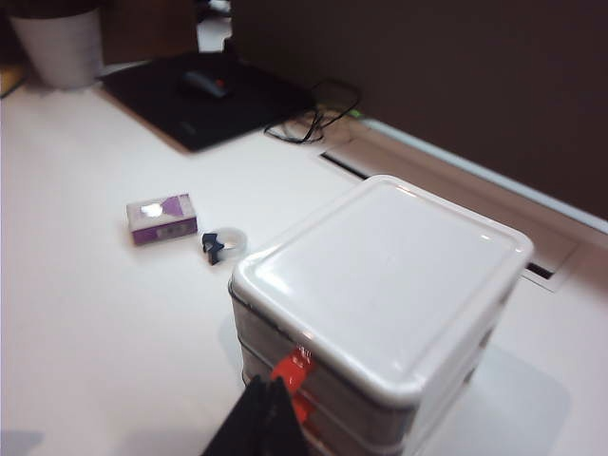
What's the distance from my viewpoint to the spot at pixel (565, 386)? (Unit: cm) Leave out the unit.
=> 37.8
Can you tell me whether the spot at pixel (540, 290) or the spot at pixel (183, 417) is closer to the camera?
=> spot at pixel (183, 417)
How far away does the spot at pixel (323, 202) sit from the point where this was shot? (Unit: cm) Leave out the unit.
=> 63.4
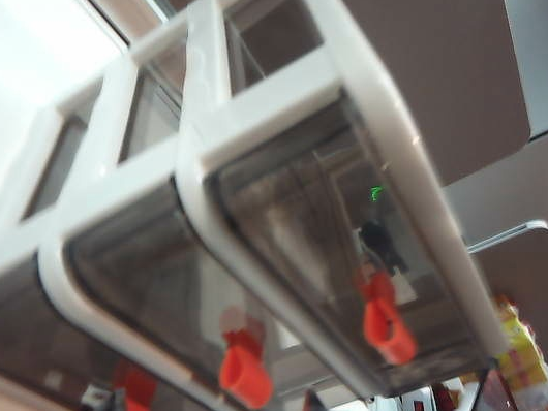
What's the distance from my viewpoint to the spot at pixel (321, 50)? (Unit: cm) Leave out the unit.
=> 12.8
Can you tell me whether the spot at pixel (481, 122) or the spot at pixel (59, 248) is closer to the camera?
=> spot at pixel (59, 248)
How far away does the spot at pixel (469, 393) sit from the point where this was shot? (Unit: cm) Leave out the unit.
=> 79.2
